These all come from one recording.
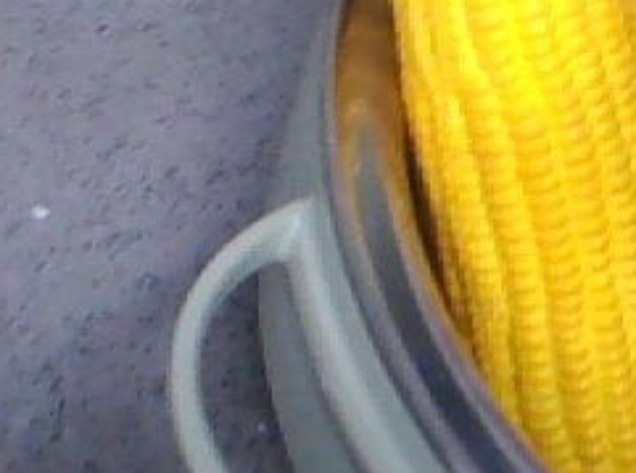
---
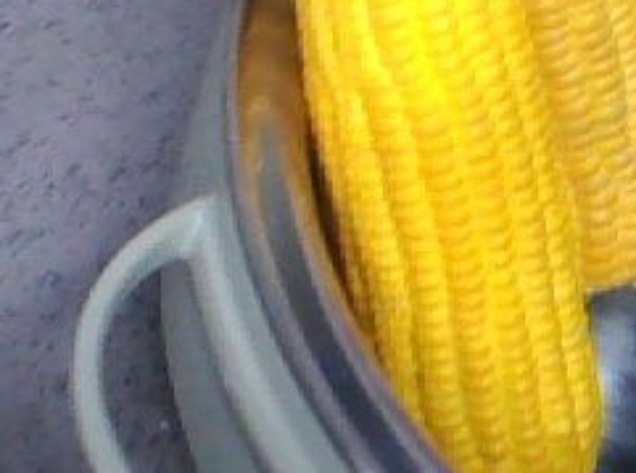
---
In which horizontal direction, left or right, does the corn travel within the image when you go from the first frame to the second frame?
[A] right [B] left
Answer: B
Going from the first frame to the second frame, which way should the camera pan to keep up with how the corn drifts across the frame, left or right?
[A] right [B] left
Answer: B
